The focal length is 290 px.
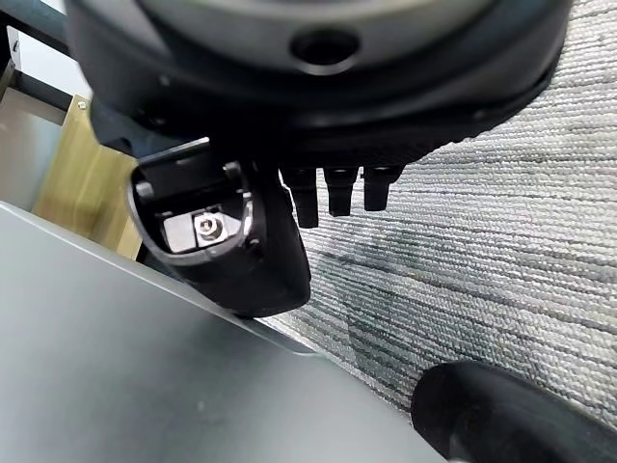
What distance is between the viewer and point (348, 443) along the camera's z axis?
8.4 centimetres

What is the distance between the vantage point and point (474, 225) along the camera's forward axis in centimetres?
18.7

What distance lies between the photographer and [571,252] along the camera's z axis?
153 mm

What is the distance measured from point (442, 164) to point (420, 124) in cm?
16.5

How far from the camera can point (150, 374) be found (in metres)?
0.069

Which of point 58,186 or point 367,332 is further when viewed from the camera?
point 58,186

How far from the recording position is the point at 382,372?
0.667ft

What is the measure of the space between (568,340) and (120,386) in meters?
0.192

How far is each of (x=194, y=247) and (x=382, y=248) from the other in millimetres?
176

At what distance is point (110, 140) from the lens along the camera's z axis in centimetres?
6.8

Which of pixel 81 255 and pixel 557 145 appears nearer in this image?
pixel 81 255

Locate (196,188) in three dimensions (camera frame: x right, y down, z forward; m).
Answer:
(-0.027, -0.012, 0.071)

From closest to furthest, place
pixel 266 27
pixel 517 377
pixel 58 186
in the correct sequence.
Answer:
pixel 266 27, pixel 517 377, pixel 58 186

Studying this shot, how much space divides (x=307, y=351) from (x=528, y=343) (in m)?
0.131

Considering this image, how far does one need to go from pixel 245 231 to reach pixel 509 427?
153 millimetres

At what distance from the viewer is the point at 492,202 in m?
0.183

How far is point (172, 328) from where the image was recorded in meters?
0.082

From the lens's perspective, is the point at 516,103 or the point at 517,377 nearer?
the point at 516,103

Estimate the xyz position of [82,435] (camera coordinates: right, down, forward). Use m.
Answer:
(-0.042, 0.037, 0.054)

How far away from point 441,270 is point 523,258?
0.045 meters

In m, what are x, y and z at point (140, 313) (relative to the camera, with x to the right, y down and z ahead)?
(-0.046, 0.021, 0.081)

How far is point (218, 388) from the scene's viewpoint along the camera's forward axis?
7.5 cm

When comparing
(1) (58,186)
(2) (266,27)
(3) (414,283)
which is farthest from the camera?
(1) (58,186)
